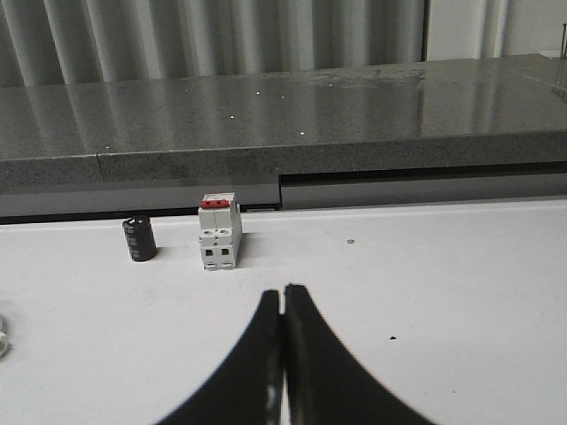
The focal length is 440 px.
depth of the surface at (169, 138)
[centimeters]
Answer:
approx. 60.1cm
What's the camera depth reading for the surface at (144, 21) (centimeters)?
Answer:
approx. 102.9cm
Let me know the depth of the surface at (412, 305). [centimeters]
Answer:
approx. 40.3cm
What's the camera-distance offset of the surface at (208, 197) beyond the surface at (231, 412) (centimeters)?
Answer:
approx. 42.4cm
Along the viewing direction, how far away is the surface at (541, 273) (centimeters)?
Answer:
approx. 43.4cm
Work out how far the surface at (161, 280) is from the camera's viewpoint. [centimeters]
Answer:
approx. 47.0cm
So how far is the surface at (541, 273) from the surface at (231, 412) (centimeters)?
Answer:
approx. 45.7cm
